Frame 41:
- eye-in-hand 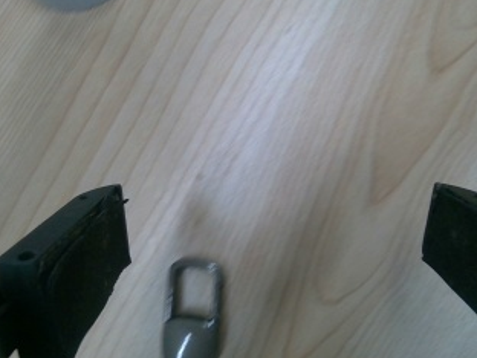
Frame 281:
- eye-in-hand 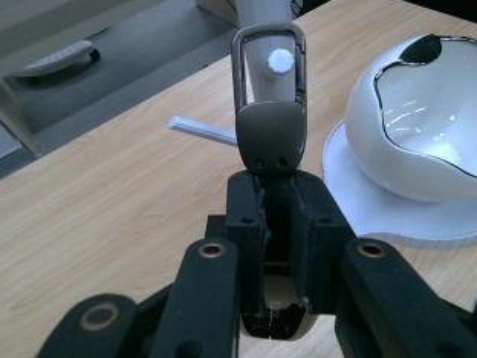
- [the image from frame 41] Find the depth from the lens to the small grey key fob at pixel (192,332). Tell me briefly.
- Depth: 12.6 cm.
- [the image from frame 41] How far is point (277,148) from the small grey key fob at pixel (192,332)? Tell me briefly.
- roughly 7.8 cm
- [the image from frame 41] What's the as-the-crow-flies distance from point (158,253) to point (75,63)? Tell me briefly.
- Roughly 9.0 cm.
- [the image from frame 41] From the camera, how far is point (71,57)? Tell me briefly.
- 14.6 cm, roughly.
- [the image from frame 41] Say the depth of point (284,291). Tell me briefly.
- 12.8 cm, roughly.
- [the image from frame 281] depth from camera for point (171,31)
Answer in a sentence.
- It's about 184.1 cm away.
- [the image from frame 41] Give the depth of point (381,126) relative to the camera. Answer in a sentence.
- It's roughly 12.7 cm from the lens.
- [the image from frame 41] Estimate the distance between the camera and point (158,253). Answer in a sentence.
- It's about 13.6 cm away.
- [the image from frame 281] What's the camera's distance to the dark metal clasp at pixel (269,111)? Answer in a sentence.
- The camera is 10.8 cm from the dark metal clasp at pixel (269,111).
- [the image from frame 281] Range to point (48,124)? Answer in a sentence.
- That's 152.2 cm.
